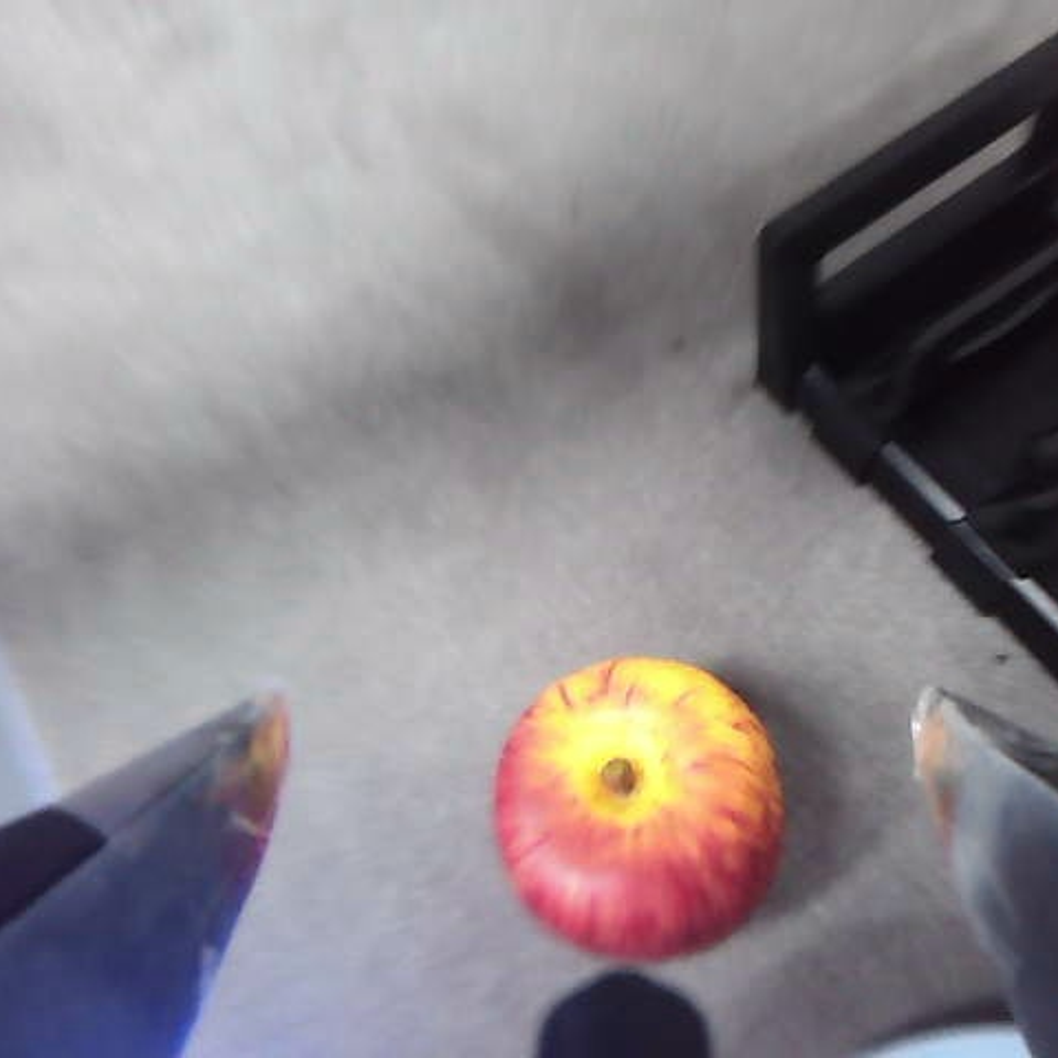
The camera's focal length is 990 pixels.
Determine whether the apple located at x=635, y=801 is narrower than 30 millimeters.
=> No.
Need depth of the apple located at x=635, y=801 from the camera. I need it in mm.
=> 221 millimeters.
